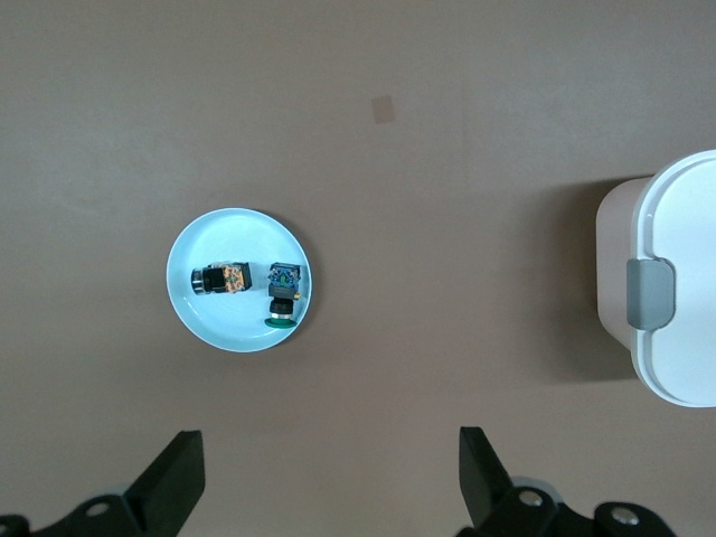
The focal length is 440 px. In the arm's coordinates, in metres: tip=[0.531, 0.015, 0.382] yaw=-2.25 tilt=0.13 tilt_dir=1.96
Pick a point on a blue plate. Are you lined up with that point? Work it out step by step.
Blue plate: at (227, 319)
Going straight down, the gripper lands at: (372, 261)
Error right in the picture ~ -0.190 m
Error up in the picture ~ -0.074 m
Picture right, in the arm's axes = (cos(yaw), sin(yaw)) = (cos(-2.25), sin(-2.25)) = (-0.628, -0.778)
Picture up, in the arm's axes = (-sin(yaw), cos(yaw)) = (0.778, -0.628)
Move = error right * picture right + error up * picture up = -0.190 * (-0.628, -0.778) + (-0.074) * (0.778, -0.628) = (0.062, 0.194) m
Goal = tip + move = (0.531, 0.015) + (0.062, 0.194) = (0.593, 0.209) m
Distance to move = sqrt(0.062**2 + 0.194**2) = 0.204 m
Lined up (within 0.02 m)? 0.204 >= 0.02, so no
